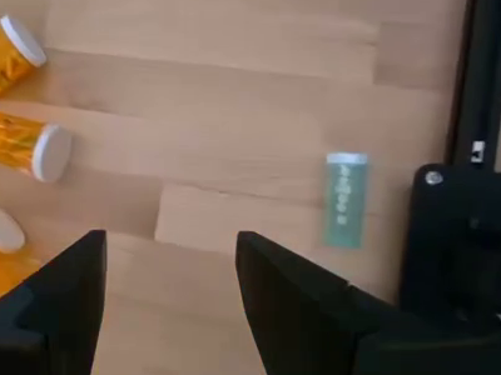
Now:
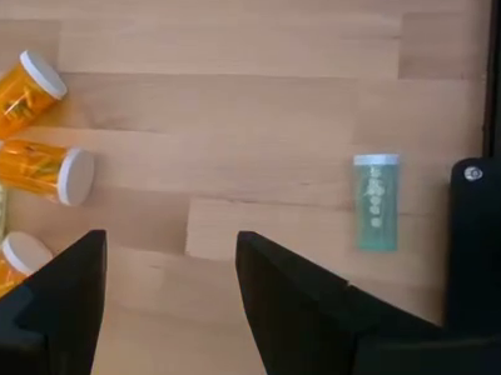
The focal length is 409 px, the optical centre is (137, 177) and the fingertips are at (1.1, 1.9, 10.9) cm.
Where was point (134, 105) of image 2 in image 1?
[115, 87]
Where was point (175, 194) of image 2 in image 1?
[149, 179]
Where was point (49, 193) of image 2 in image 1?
[23, 167]
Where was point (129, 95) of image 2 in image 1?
[111, 77]
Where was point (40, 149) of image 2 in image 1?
[19, 122]
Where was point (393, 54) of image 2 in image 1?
[369, 60]
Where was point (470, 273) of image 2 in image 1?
[423, 272]
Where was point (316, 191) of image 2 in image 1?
[285, 185]
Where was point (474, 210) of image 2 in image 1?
[434, 214]
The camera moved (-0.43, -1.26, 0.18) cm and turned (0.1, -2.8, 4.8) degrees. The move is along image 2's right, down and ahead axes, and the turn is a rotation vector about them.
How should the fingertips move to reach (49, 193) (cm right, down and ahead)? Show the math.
Same point in image 1: (23, 167)
Lens distortion: small
With the camera's turn undone = (23, 167) rotated by (-0.1, 2.8, -4.8) degrees = (44, 176)
Disparity in y = 176 - 193 = -17 px
Pixels from centre = 176 - 177 = -1 px
Depth = (focal length * move down - pixels from centre * move ahead) / disparity = (409 * (-1.26) - (-1) * 0.18) / (-17) = (-515.34 - (-0.18)) / (-17) = -515.16 / (-17) = 30.3 cm
Right of the camera = (x - centre x) * depth / focal length = (49 - 137) * 30.3 / 409 = -6.5 cm
Down from the camera = (y - centre y) * depth / focal length = (193 - 177) * 30.3 / 409 = 1.2 cm
Offset = (right, down, depth) - fingertips = (-6.5, 1.2, 30.3) - (1.1, 1.9, 10.9) = (-7.6, -0.7, 19.4) cm
Between the fingers? no
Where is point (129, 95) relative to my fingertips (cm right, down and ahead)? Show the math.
Same point in image 1: (111, 77)
Lens distortion: small
With the camera's turn undone = (111, 77) rotated by (-0.1, 2.8, -4.8) degrees = (123, 80)
Disparity in y = 80 - 95 = -15 px
Pixels from centre = 80 - 177 = -97 px
Depth = (focal length * move down - pixels from centre * move ahead) / disparity = (409 * (-1.26) - (-97) * 0.18) / (-15) = (-515.34 - (-17.46)) / (-15) = -497.88 / (-15) = 33.2 cm
Right of the camera = (x - centre x) * depth / focal length = (129 - 137) * 33.2 / 409 = -0.6 cm
Down from the camera = (y - centre y) * depth / focal length = (95 - 177) * 33.2 / 409 = -6.7 cm
Offset = (right, down, depth) - fingertips = (-0.6, -6.7, 33.2) - (1.1, 1.9, 10.9) = (-1.7, -8.6, 22.3) cm
Between the fingers? no
